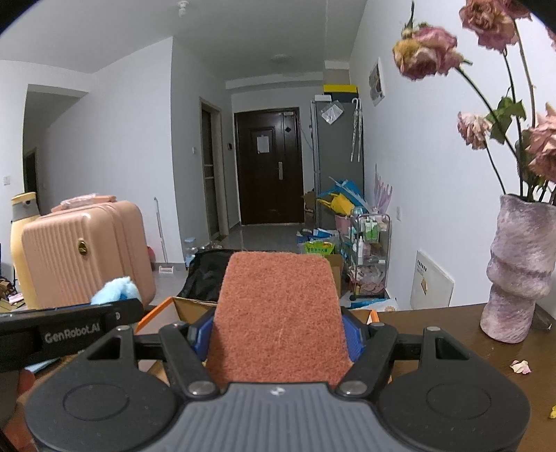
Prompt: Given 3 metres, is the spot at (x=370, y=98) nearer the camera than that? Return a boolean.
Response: True

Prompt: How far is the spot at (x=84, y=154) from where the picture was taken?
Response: About 2.43 metres.

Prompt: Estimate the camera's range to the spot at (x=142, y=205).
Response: About 2.57 metres.

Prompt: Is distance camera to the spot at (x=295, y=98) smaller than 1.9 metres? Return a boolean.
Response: False

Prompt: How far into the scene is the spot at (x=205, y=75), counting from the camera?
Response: About 2.96 metres.

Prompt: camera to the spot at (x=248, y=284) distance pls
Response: About 0.14 metres.

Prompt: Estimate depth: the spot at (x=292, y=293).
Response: About 0.14 metres.

